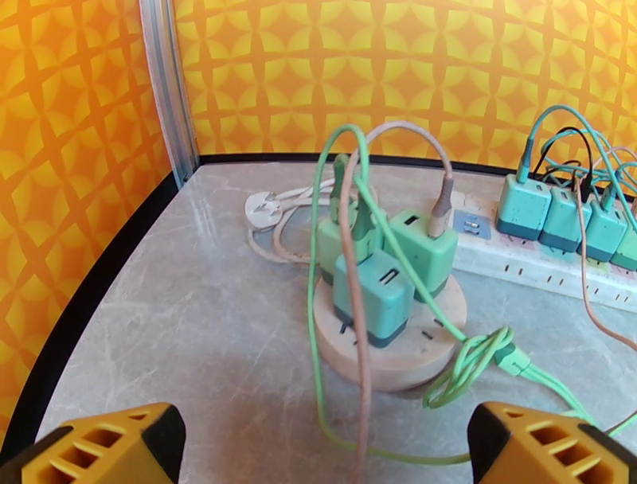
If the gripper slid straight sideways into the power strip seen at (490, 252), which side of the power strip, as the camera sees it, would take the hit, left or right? left
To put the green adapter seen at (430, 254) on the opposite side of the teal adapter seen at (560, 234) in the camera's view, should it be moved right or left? right
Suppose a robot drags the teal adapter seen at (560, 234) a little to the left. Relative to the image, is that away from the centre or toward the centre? toward the centre
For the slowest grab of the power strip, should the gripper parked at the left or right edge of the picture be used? left
